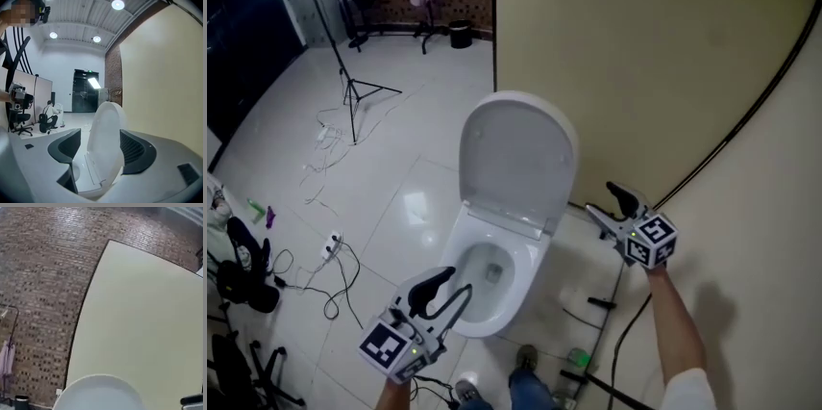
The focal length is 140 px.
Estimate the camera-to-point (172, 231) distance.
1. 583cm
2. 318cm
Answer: 2. 318cm
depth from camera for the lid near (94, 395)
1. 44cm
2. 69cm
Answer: 1. 44cm
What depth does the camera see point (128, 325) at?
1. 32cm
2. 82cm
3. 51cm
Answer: 2. 82cm
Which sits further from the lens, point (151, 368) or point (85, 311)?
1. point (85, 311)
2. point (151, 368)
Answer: 1. point (85, 311)
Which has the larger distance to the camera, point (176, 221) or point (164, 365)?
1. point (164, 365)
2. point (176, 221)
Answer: 2. point (176, 221)
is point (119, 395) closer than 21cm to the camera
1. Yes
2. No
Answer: 2. No
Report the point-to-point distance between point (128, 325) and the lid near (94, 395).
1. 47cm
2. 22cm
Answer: 1. 47cm
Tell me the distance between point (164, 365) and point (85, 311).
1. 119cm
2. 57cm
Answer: 2. 57cm
